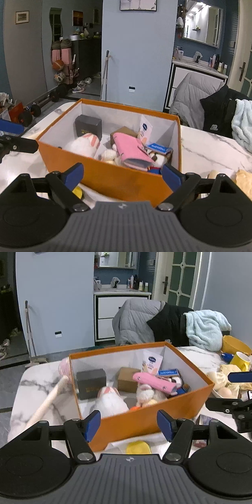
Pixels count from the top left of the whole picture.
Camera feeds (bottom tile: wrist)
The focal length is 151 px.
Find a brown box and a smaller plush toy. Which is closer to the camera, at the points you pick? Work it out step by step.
Brown box: pixel (127, 379), depth ≈ 40.5 cm
Smaller plush toy: pixel (146, 395), depth ≈ 32.0 cm
Depths: 32.0 < 40.5
Closer: smaller plush toy
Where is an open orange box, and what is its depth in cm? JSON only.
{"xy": [150, 415], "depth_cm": 26.1}
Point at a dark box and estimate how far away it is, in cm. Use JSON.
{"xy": [91, 383], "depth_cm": 36.3}
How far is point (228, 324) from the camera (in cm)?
67.8
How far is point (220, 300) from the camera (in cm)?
92.0
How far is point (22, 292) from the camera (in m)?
1.155
